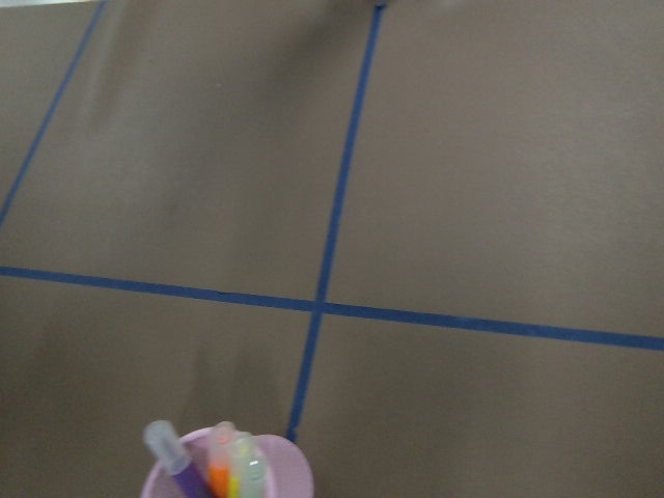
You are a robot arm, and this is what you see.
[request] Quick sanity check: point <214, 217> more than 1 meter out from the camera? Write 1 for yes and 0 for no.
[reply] 0
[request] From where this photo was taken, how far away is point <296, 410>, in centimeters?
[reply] 40.1 centimeters
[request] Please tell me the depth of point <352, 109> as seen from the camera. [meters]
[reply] 0.499 meters
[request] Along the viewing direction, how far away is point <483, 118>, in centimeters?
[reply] 46.1 centimeters
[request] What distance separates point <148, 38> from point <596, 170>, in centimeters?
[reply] 54.3 centimeters
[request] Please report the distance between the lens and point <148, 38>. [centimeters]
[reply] 61.2 centimeters
